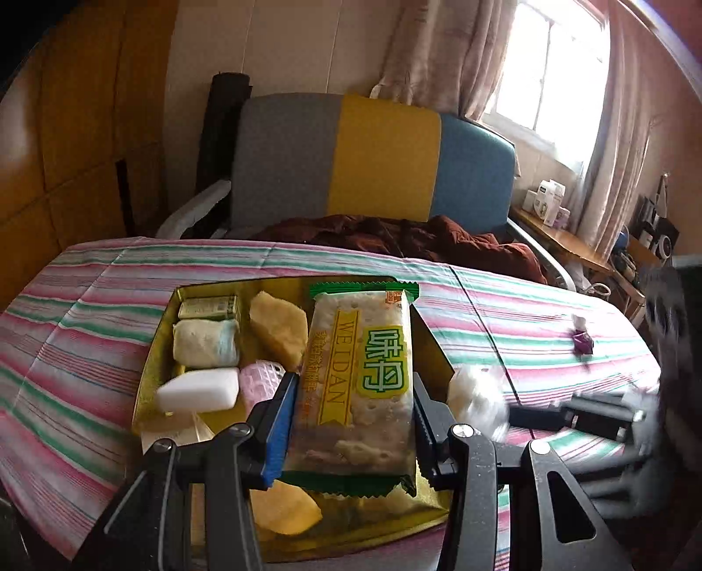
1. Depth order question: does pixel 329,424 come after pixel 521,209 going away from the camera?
nope
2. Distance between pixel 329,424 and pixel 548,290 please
0.670 meters
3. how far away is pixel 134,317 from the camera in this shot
0.289 meters
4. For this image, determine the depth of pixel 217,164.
0.874 meters
